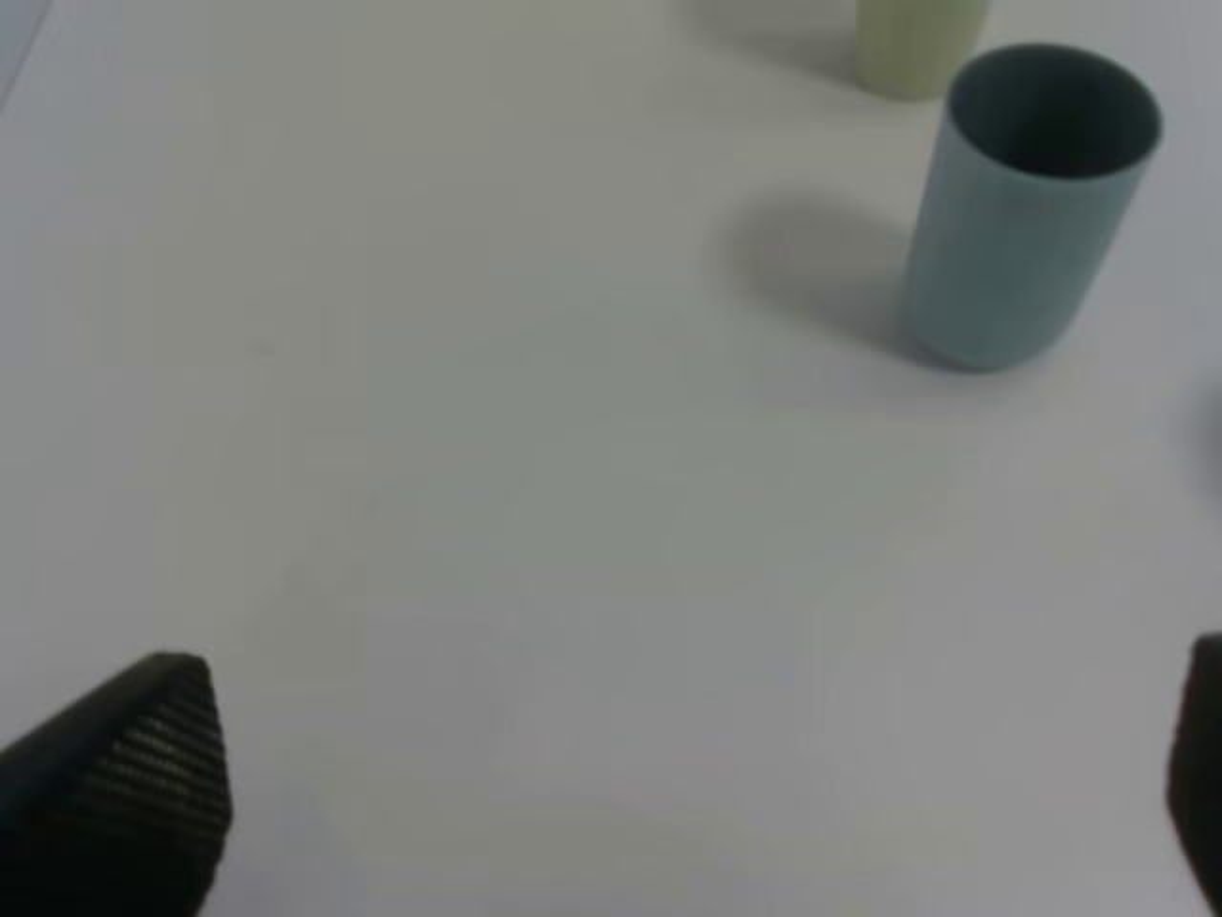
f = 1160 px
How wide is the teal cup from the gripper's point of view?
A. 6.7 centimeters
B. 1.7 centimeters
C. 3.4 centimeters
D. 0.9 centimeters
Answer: A
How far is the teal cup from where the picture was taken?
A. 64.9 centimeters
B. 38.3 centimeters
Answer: B
